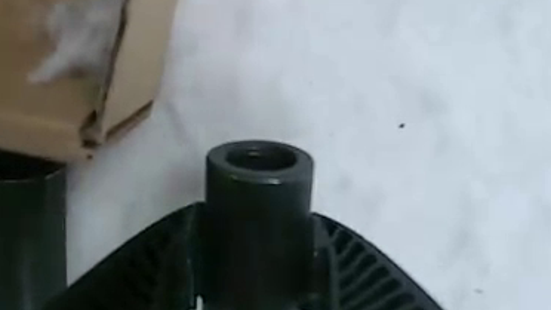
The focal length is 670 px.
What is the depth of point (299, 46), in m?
0.124
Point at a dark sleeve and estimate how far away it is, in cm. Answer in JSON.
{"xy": [258, 214], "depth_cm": 11.0}
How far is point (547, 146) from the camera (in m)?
0.125
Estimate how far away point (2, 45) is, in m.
0.124
